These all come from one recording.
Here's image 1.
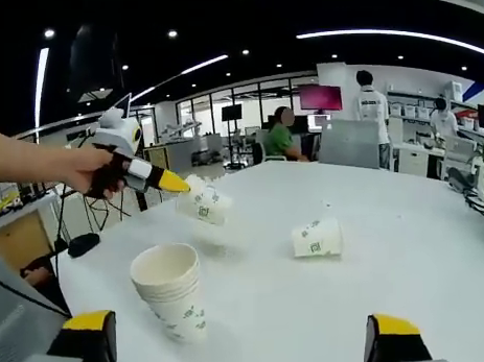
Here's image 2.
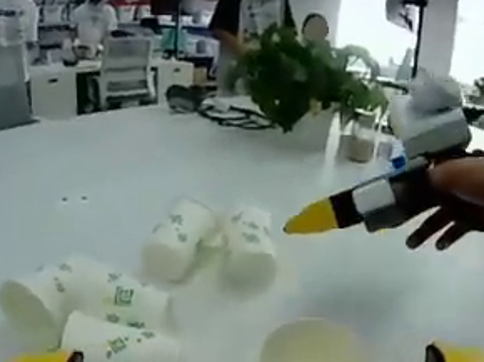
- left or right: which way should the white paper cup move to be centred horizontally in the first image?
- Left.
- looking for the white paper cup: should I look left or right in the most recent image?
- Left.
